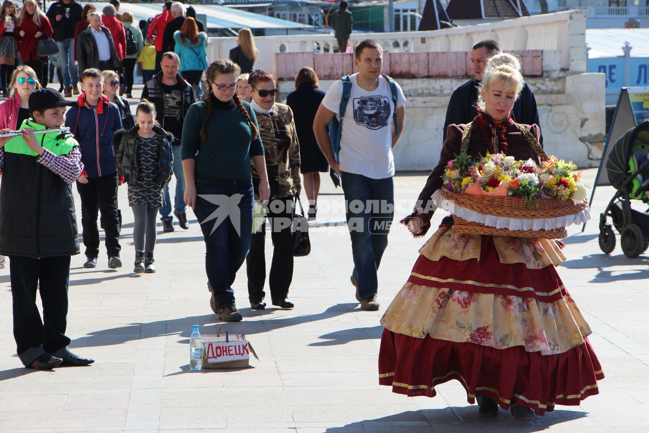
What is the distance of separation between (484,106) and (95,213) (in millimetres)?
7545

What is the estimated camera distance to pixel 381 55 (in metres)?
12.5

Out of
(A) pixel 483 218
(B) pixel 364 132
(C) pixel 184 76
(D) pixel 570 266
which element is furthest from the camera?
(C) pixel 184 76

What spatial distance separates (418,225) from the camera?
8.31m

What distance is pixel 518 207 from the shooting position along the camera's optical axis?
7.73 m

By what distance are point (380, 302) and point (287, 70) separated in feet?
58.7

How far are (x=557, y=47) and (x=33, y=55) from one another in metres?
9.99

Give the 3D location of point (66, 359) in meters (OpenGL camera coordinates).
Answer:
(-1.52, -0.84, -9.64)

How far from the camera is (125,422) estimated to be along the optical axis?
25.6ft

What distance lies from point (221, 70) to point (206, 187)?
83cm

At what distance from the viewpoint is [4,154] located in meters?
9.38

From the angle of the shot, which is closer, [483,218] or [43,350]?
[483,218]

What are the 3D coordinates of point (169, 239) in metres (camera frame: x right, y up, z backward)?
(-1.77, -0.26, -18.67)

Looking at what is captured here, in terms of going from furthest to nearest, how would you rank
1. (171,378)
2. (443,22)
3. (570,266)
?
1. (443,22)
2. (570,266)
3. (171,378)

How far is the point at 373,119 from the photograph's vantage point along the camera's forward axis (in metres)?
12.5

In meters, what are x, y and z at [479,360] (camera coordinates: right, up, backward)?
(0.72, -0.67, -7.61)

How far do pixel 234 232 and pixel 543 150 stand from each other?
3652 millimetres

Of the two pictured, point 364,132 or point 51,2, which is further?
point 51,2

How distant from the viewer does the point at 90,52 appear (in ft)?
94.5

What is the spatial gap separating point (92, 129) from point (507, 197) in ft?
27.1

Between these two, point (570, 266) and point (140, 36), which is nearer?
point (570, 266)

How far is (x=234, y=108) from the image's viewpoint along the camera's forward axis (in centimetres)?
1158

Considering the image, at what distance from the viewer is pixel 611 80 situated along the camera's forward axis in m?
52.4
